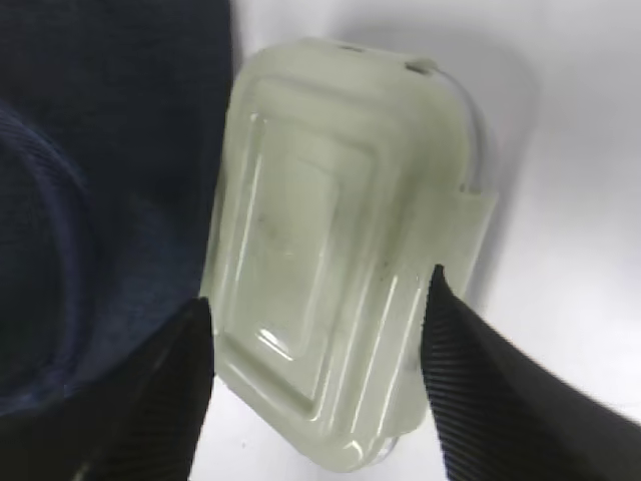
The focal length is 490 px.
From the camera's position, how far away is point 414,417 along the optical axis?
174 mm

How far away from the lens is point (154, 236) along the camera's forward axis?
21.8 centimetres

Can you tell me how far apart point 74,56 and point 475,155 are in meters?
0.17

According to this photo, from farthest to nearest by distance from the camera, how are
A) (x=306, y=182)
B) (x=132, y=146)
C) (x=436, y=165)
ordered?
1. (x=132, y=146)
2. (x=306, y=182)
3. (x=436, y=165)

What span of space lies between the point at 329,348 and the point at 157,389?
91 millimetres

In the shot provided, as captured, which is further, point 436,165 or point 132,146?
point 132,146

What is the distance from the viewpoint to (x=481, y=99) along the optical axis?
18.6 cm

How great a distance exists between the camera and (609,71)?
15.7 cm

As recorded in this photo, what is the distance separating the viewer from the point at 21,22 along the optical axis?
0.19 metres

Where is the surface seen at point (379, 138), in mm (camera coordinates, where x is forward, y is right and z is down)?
(148, 17, -25)

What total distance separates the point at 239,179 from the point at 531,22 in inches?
4.65

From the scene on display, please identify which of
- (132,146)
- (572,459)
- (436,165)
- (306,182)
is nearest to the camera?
(572,459)

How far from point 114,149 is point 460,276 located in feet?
0.49

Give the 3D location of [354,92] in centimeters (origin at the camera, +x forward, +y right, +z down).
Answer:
(15.4, 1.0, -4.1)

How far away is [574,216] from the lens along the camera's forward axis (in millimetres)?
169

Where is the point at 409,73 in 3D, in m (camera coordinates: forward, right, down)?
(0.148, 0.026, -0.045)

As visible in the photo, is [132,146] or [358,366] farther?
[132,146]

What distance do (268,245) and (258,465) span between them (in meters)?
0.19

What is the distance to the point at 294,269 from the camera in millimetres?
177

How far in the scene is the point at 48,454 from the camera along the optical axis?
0.07 m

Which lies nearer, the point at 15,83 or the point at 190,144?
the point at 15,83

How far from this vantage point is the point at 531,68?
0.567 feet

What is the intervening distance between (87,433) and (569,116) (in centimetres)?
16.4
